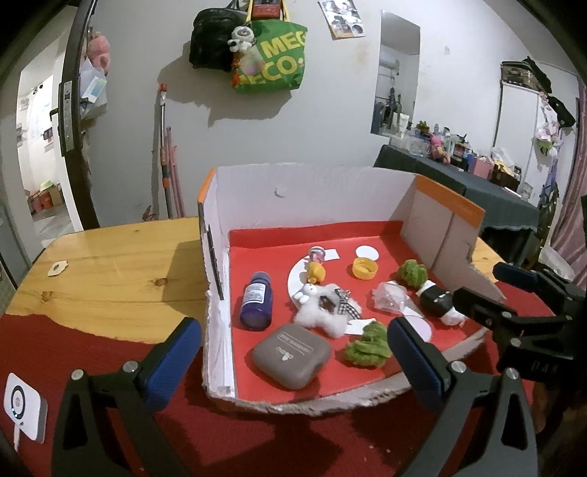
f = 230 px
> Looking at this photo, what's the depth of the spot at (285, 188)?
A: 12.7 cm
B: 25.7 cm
B
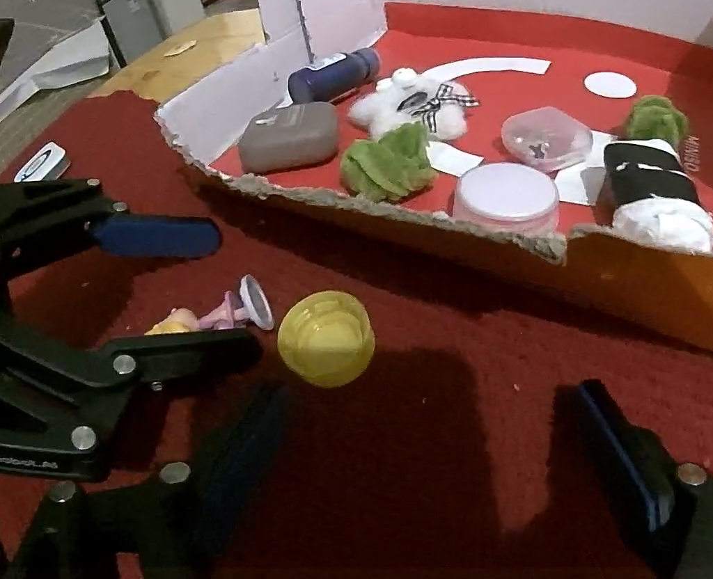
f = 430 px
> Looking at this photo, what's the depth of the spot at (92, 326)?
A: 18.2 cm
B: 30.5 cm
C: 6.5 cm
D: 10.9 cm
A
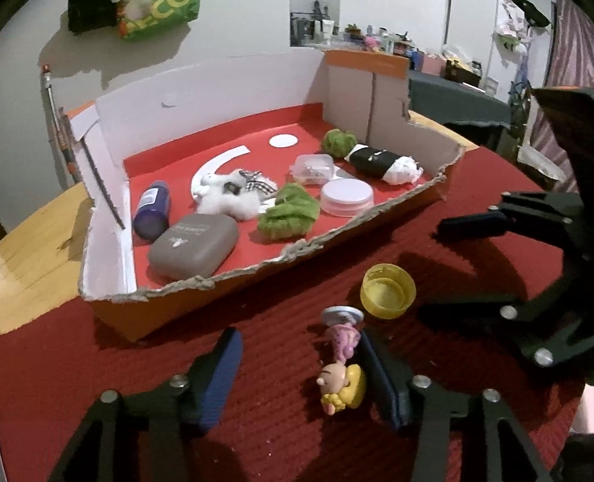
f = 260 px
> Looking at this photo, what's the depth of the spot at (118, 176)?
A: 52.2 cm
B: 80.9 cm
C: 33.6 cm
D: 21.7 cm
D
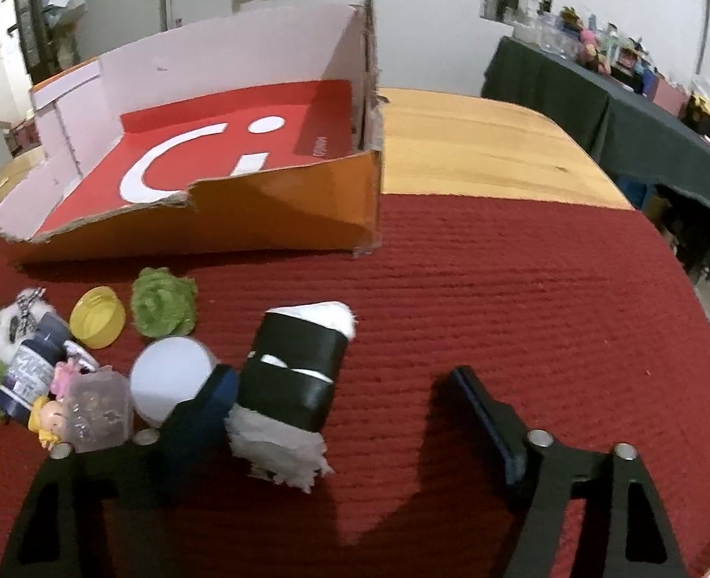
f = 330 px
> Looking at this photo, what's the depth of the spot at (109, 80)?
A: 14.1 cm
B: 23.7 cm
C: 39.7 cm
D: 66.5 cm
B
